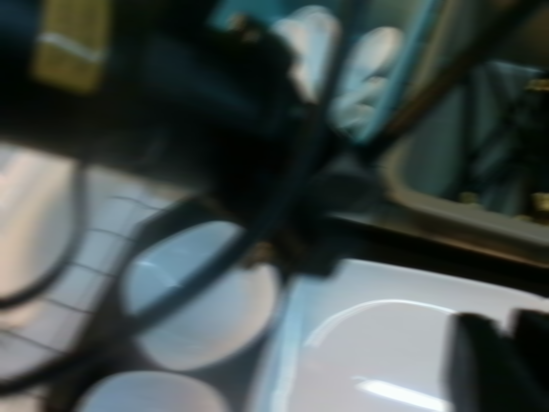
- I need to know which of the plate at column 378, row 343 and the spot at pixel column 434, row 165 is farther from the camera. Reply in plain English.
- The spot at pixel column 434, row 165 is farther.
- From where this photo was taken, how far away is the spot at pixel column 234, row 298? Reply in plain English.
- That's 47.2 cm.
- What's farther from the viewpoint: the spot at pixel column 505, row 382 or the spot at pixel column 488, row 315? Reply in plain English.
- That would be the spot at pixel column 488, row 315.
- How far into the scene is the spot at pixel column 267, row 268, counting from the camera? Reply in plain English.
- 45.8 cm from the camera.
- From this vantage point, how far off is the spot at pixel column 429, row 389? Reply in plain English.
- Roughly 40.8 cm from the viewpoint.
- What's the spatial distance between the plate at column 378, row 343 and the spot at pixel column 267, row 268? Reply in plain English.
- They're about 11.5 cm apart.
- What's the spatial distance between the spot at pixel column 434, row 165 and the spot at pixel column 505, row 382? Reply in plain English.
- Around 46.5 cm, point to point.
